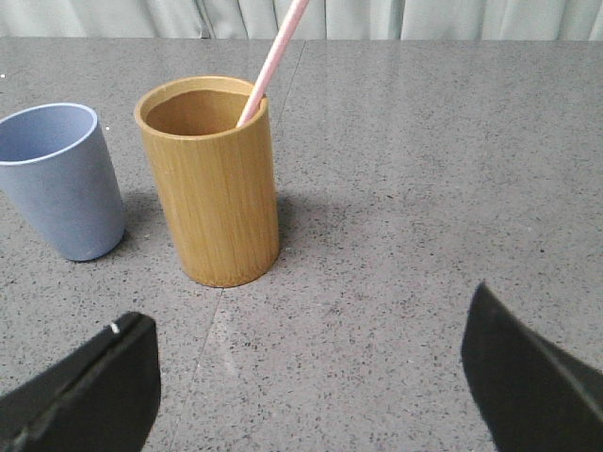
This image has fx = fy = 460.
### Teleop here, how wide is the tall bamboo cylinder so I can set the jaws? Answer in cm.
7.6cm

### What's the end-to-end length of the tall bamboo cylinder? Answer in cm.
15.0cm

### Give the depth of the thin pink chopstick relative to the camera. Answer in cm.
28.5cm

